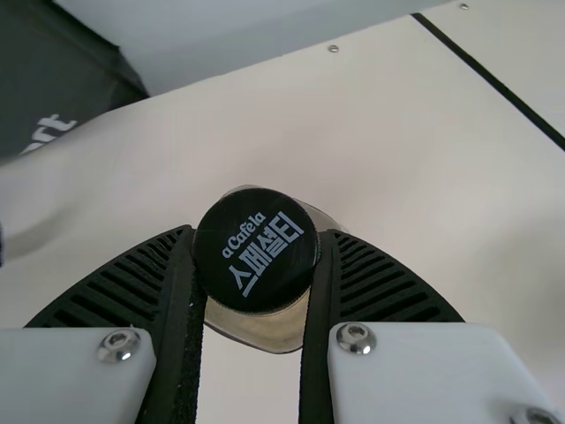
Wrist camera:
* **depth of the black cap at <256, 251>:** 10 centimeters
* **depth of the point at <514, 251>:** 35 centimeters
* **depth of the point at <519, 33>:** 53 centimeters
